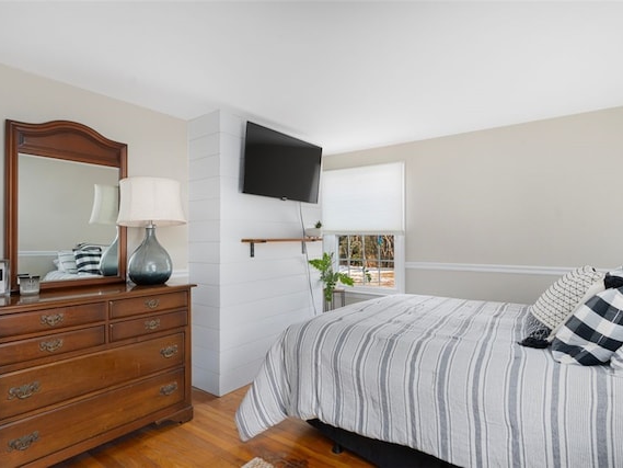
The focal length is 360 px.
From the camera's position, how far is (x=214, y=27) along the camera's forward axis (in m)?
1.83

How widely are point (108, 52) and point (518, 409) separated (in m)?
2.68

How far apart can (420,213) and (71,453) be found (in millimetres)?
3414

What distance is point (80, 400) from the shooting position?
6.26 feet

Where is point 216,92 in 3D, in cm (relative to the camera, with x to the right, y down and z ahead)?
(-69, -103, 260)

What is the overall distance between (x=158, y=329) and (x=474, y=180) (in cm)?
311

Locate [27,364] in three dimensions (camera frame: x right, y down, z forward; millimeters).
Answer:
(-1364, 627, 1738)

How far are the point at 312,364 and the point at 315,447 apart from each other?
1.87 feet

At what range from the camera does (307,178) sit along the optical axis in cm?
368

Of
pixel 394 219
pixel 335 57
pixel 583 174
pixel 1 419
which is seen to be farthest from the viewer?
pixel 394 219

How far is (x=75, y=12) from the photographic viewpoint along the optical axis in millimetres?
1695

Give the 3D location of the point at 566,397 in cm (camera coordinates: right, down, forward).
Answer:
(96, 61, 132)

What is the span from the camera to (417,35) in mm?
1884

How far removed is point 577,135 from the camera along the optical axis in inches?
120

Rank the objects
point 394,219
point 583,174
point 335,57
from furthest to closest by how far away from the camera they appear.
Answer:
point 394,219 → point 583,174 → point 335,57

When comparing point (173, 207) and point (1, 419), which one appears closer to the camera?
point (1, 419)

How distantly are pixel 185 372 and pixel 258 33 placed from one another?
2.13 metres

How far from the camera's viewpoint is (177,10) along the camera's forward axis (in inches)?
66.4

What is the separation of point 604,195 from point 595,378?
2.29m

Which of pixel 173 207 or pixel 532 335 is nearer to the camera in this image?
pixel 532 335

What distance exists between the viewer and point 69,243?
7.82ft

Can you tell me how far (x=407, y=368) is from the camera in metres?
1.63
